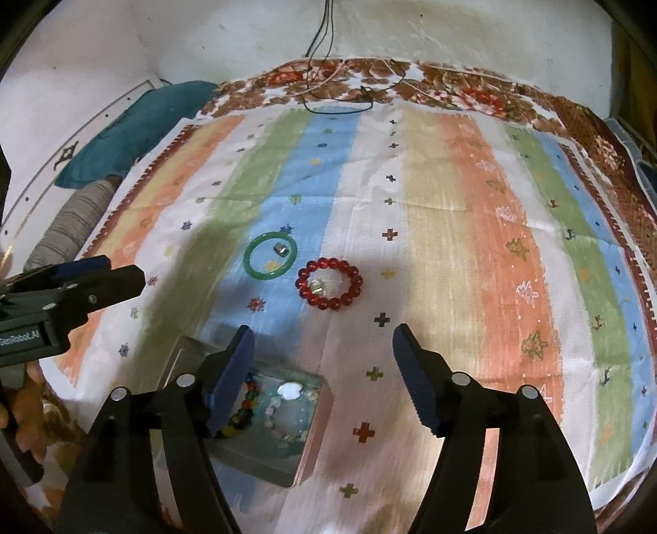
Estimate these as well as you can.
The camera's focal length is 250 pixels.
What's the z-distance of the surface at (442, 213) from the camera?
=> 32.4 centimeters
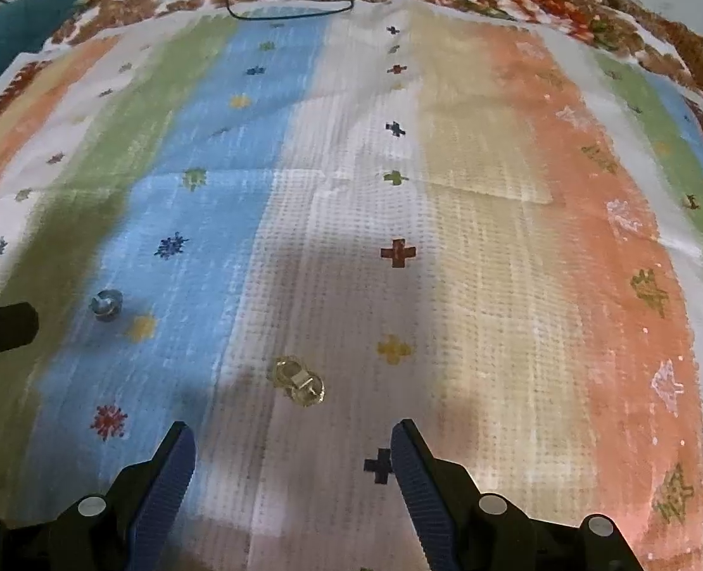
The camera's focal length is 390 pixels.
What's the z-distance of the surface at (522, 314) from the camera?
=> 20.4 centimeters
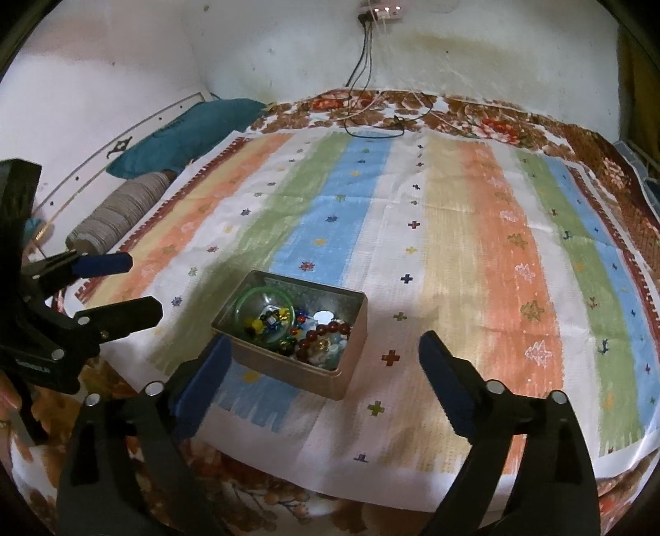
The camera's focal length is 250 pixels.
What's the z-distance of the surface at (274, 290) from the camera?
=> 29.9 centimeters
